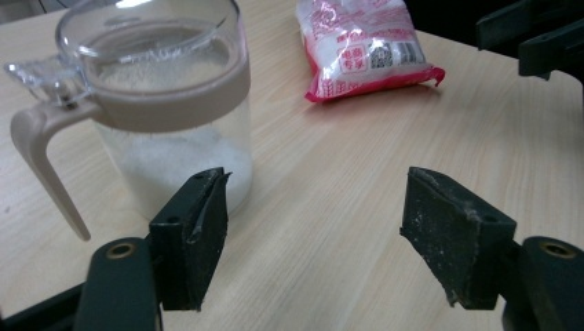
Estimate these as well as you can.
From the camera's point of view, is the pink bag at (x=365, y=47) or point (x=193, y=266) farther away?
The pink bag at (x=365, y=47).

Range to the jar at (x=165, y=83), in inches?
4.6 inches.

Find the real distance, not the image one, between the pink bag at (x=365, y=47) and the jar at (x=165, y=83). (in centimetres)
19.8 centimetres.

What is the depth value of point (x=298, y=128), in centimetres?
25.2 centimetres.

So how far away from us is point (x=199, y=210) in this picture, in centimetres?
7.5 centimetres.

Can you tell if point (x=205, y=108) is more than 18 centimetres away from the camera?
No.

